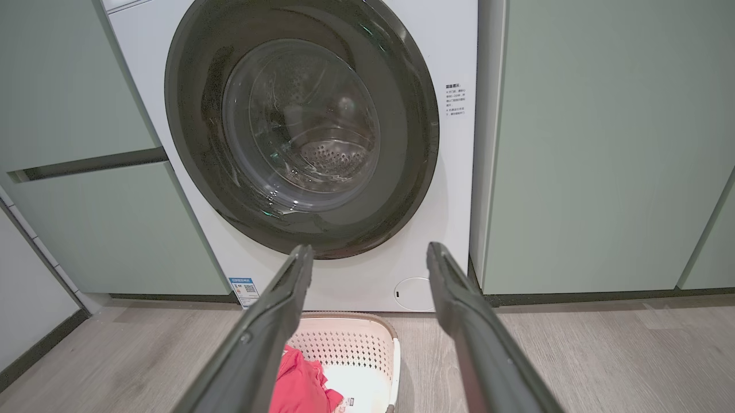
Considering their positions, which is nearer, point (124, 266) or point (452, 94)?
point (452, 94)

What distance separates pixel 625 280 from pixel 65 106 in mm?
1237

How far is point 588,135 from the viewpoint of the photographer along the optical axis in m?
0.451

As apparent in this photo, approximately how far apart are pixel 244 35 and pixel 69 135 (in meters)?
0.499

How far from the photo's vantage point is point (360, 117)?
0.494 meters

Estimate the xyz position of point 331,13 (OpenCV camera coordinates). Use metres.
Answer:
(-0.050, -0.270, 0.385)

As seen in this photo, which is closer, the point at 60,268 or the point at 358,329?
the point at 358,329

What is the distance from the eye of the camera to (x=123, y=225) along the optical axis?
27.40 inches

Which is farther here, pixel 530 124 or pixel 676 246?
pixel 676 246

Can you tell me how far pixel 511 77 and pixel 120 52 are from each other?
0.678 m

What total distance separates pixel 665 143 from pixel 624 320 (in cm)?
42.6

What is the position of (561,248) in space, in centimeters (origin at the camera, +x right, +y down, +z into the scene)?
(39.3, 8.4, 56.0)

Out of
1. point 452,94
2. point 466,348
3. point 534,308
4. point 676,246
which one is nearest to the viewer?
point 466,348

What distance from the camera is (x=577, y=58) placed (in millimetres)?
402

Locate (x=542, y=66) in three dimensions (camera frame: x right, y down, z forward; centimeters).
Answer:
(26.5, -21.2, 41.3)

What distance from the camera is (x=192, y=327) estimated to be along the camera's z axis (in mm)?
799

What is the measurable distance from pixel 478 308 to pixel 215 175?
58.9 centimetres

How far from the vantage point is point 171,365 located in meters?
0.694

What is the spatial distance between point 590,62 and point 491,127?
16.1 cm

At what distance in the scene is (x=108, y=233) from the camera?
720mm

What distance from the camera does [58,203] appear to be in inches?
27.39

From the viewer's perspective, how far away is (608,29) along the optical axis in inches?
14.96

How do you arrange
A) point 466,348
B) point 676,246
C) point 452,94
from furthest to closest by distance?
1. point 676,246
2. point 452,94
3. point 466,348
